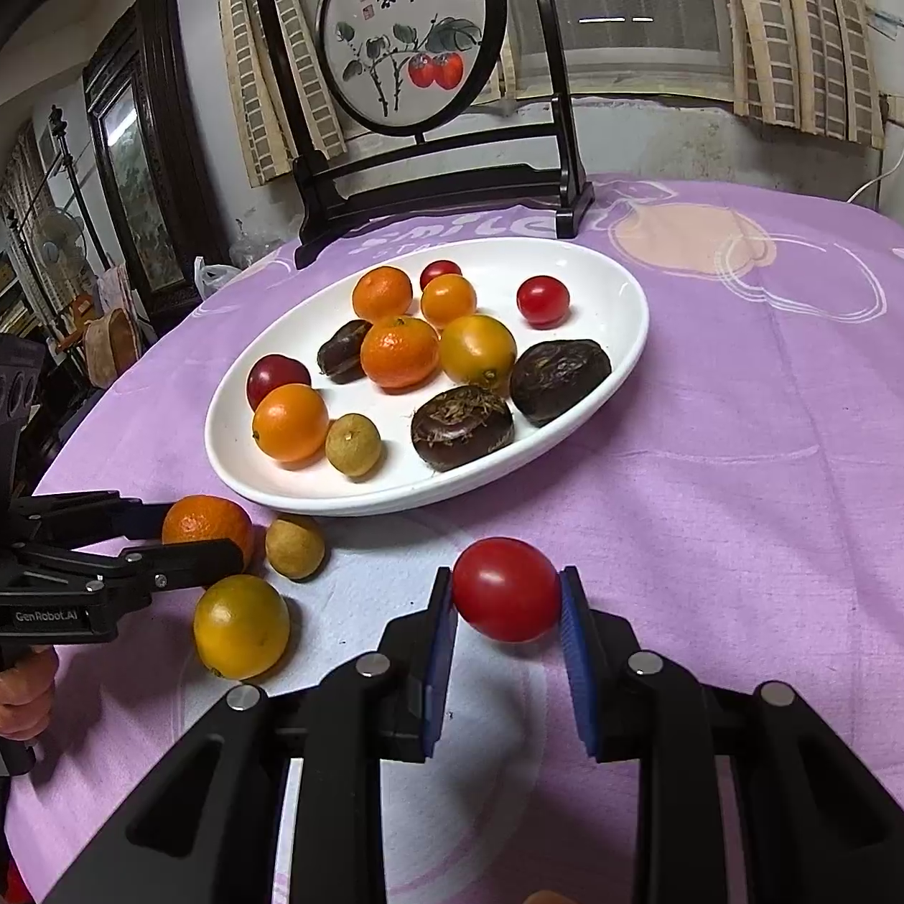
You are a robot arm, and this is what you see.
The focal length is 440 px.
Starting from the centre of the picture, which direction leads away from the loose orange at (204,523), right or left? right
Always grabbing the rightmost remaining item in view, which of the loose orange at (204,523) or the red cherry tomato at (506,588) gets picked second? the loose orange
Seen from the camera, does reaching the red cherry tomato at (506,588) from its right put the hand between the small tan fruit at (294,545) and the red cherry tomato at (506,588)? no
